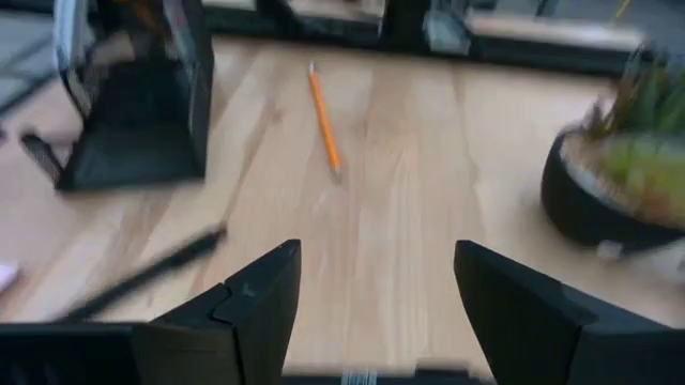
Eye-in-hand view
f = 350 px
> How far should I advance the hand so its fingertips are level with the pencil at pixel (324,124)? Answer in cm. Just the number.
23
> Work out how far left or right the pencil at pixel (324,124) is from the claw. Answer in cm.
left: 3
